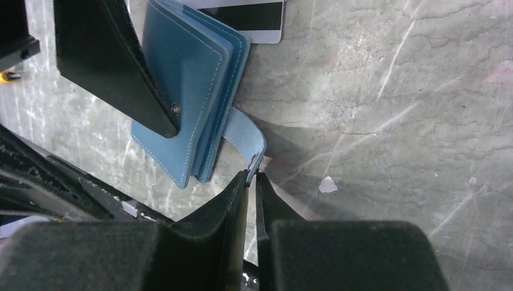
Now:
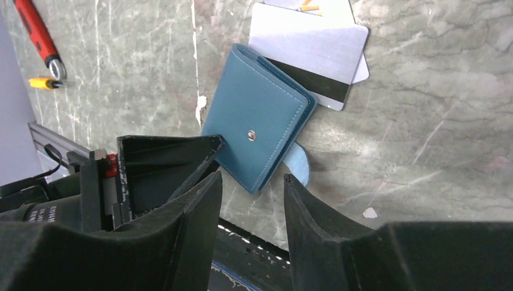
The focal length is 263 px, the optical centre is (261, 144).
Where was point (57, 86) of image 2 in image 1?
[13, 77]
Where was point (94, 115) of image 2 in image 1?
[46, 106]
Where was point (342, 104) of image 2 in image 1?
[280, 31]
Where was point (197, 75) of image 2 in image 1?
hidden
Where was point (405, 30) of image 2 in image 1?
out of view
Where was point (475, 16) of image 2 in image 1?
out of view
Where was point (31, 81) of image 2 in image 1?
out of view
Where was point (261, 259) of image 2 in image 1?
hidden
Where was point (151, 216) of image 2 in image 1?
on the gripper
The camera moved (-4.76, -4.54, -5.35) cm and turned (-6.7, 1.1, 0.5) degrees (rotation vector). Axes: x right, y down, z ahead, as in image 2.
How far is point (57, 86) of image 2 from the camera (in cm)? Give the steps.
Same point in image 1: (13, 77)
Lens distortion: small
With the camera's turn undone = (13, 77) rotated by (6.7, -1.1, -0.5) degrees = (-7, 44)
Shift in x = -7 - 57 = -64 px
Pixels from centre = -7 - 261 = -268 px
Depth = (focal length * move right - pixels from centre * move ahead) / shift = (263 * (-4.76) - (-268) * (-5.35)) / (-64) = (-1251.88 - 1433.8) / (-64) = -2685.68 / (-64) = 42.0 cm
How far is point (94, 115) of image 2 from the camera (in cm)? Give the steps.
Same point in image 1: (46, 106)
Lens distortion: small
With the camera's turn undone = (46, 106) rotated by (6.7, -1.1, -0.5) degrees = (32, 75)
Shift in x = 32 - 94 = -62 px
Pixels from centre = 32 - 261 = -229 px
Depth = (focal length * move right - pixels from centre * move ahead) / shift = (263 * (-4.76) - (-229) * (-5.35)) / (-62) = (-1251.88 - 1225.15) / (-62) = -2477.03 / (-62) = 40.0 cm
